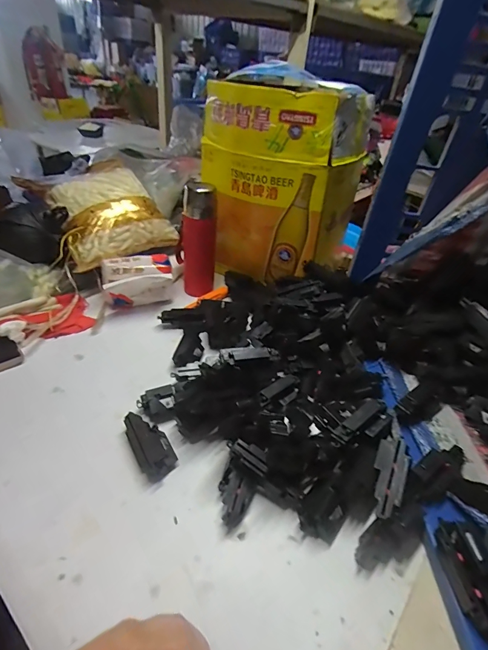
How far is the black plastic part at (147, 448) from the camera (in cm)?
49.0
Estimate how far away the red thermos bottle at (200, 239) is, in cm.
78.2
